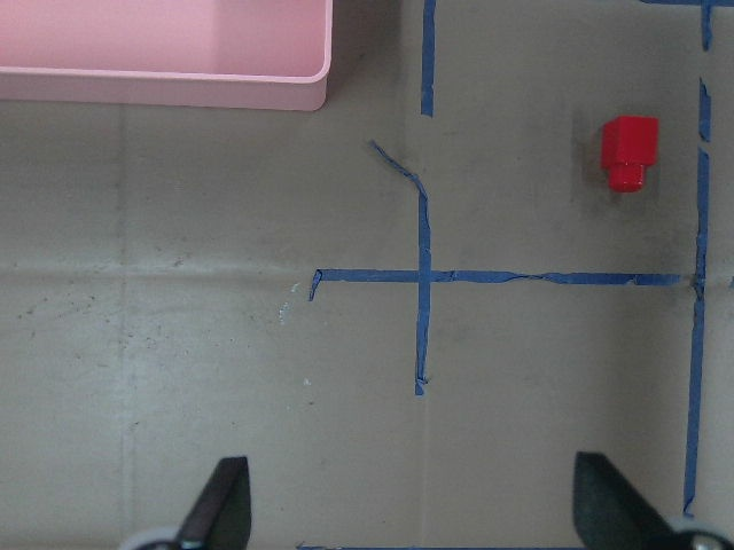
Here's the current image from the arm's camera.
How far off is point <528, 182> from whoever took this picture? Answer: 45 centimetres
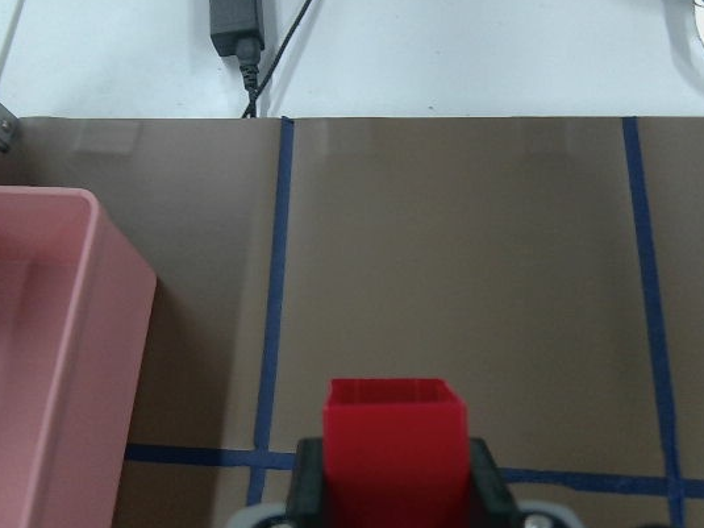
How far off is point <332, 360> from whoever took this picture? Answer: 38 centimetres
